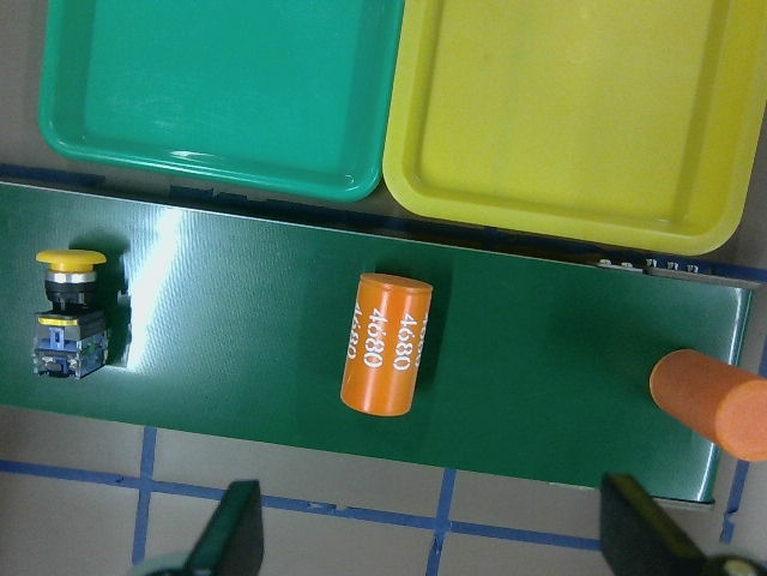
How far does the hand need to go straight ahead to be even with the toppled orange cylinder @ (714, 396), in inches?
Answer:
About 5.8 in.
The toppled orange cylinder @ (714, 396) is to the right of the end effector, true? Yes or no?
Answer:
Yes.
